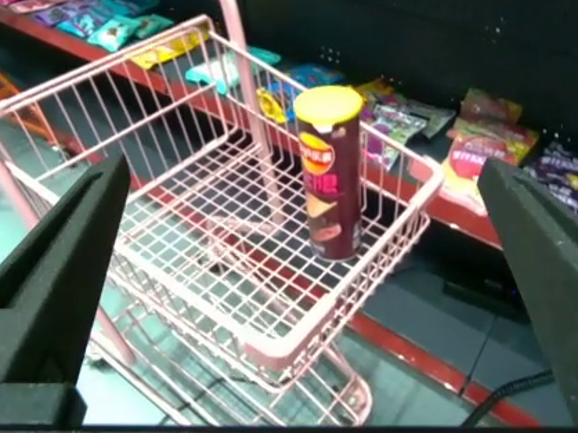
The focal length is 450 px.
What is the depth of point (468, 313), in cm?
101.5
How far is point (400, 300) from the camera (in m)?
1.037
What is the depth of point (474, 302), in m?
1.019
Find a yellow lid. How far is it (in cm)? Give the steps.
Pixel: (327, 105)
Endpoints: (293, 105), (361, 105)
Size in the image = 361 - 293 = 68 px
Physical size ≈ 6.5 cm
Depth = focal length × physical size / size in the image = 450 × 6.5 / 68 = 43.0 cm
